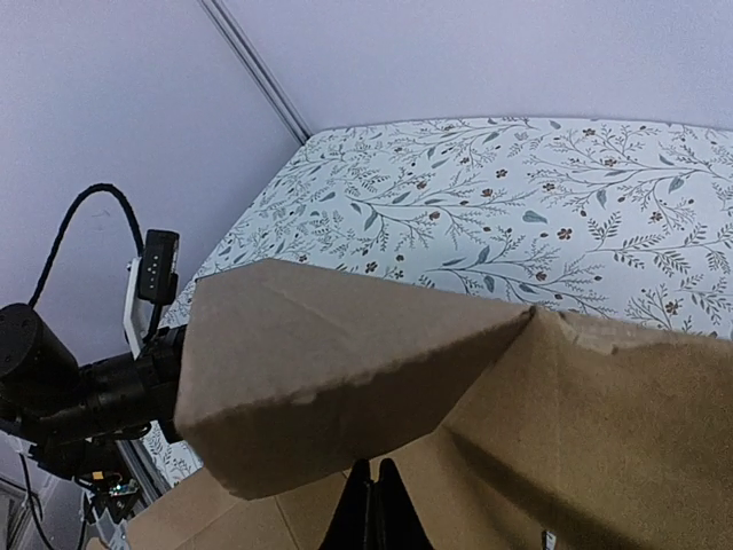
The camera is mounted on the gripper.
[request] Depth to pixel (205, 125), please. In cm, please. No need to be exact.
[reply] It's roughly 72 cm from the lens.
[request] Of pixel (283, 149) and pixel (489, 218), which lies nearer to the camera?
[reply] The nearer one is pixel (489, 218).
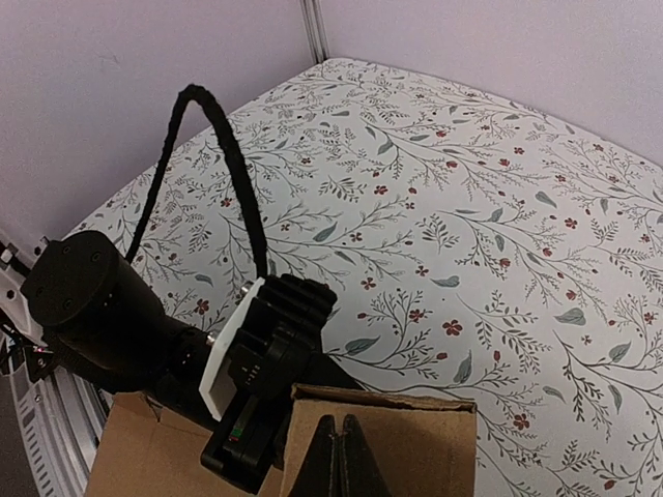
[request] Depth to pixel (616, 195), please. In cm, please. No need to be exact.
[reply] It's roughly 36 cm from the lens.
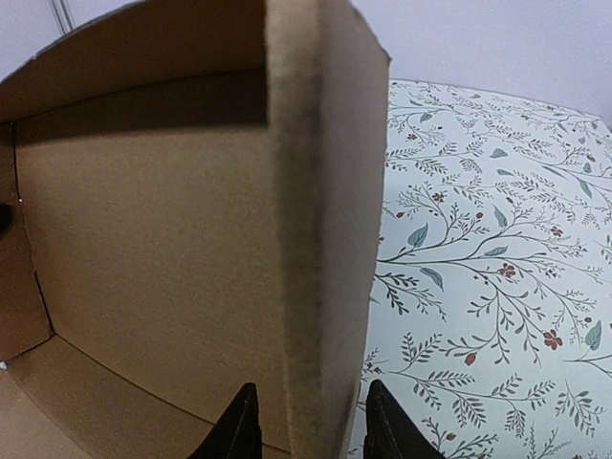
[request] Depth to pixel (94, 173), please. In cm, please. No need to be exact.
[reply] It's roughly 14 cm from the lens.
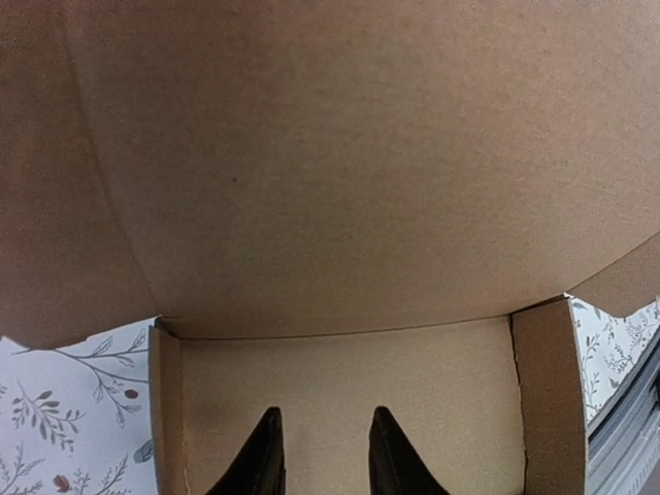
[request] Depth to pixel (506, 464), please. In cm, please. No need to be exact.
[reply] It's roughly 21 cm from the lens.
